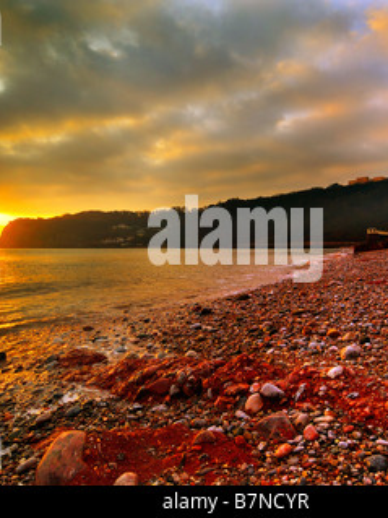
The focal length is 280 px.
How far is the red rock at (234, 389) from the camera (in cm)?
374.8
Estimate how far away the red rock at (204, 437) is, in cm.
283.4
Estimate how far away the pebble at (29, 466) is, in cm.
279.5
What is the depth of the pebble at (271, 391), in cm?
347.7
